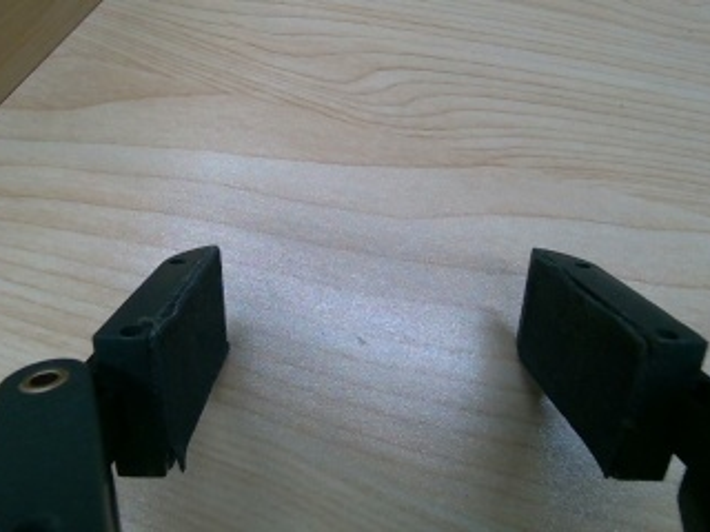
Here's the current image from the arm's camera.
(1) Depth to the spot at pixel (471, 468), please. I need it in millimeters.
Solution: About 95mm.
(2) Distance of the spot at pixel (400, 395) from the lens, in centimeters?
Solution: 10.1cm.
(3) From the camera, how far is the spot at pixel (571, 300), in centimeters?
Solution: It's roughly 7.9cm from the lens.
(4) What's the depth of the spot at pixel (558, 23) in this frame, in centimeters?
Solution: Roughly 16.3cm.
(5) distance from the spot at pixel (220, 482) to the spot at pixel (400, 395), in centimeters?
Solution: They're about 3.9cm apart.
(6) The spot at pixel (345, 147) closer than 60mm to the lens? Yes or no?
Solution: no
